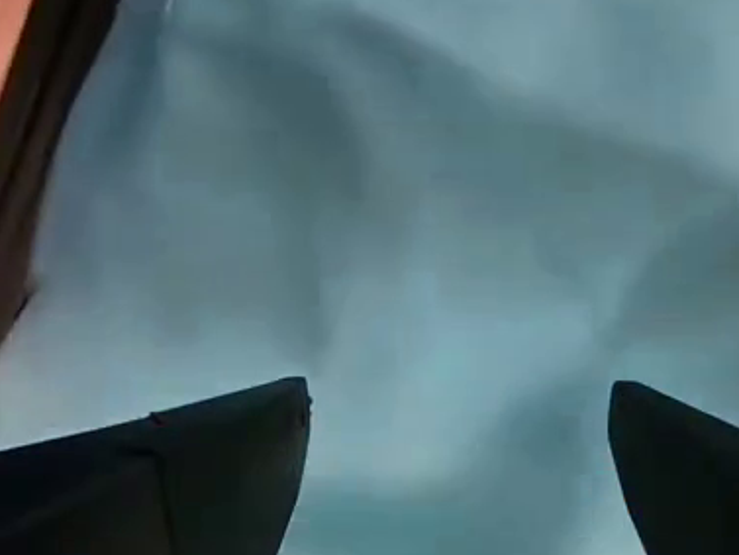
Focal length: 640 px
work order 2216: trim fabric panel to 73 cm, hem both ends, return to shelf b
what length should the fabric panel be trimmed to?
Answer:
73 cm
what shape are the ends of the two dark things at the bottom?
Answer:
tapered with blunt tips
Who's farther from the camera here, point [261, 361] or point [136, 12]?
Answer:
Point [261, 361].
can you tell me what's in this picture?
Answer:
a blurry close-up of a pale blue-grey, softly creased surface that looks like fabric, with two dark pointed shapes at the bottom and a dark brown edge with a bit of orange at the top left.
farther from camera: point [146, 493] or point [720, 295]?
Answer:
Point [720, 295].
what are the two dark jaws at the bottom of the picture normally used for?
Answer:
they're used for gripping and picking things up.
